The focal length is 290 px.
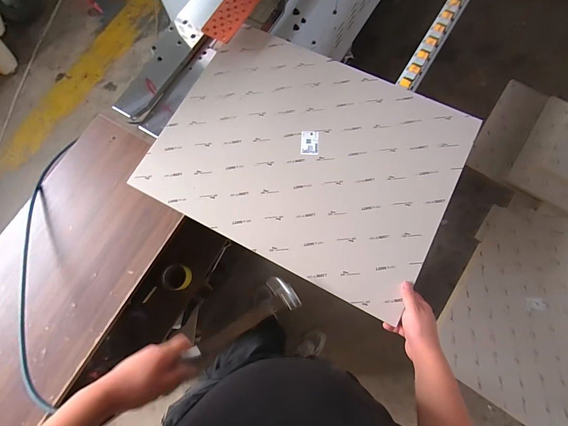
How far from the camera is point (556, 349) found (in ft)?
3.37

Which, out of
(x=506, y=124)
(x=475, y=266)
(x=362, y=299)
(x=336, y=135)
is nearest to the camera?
(x=362, y=299)

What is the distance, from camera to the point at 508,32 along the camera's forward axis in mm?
1608

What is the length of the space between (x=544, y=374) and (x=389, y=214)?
3.026ft

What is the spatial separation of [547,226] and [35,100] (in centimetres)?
271.7

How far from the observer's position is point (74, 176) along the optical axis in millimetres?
724

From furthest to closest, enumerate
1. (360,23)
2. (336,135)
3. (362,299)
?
(360,23), (336,135), (362,299)

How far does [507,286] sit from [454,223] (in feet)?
1.64

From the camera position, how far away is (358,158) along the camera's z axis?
26.63 inches

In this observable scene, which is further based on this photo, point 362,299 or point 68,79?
point 68,79

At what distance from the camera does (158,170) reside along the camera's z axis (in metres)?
0.69

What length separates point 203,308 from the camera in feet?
4.70

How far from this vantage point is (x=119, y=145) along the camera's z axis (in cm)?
73.0

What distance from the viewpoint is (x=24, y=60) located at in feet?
6.42

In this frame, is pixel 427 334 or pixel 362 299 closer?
pixel 427 334

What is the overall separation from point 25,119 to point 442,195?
2.26m

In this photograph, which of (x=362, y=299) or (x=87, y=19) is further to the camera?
(x=87, y=19)

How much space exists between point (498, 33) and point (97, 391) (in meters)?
2.26

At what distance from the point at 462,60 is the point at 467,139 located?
4.845 feet

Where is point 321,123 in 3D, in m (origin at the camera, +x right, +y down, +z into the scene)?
(0.089, -0.216, 0.704)

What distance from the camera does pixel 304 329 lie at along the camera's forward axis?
1466mm

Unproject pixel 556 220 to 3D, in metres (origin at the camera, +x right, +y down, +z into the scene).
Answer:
(1.048, 0.027, 1.129)

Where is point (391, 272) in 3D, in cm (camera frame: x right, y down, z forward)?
(22.5, 12.4, 61.7)
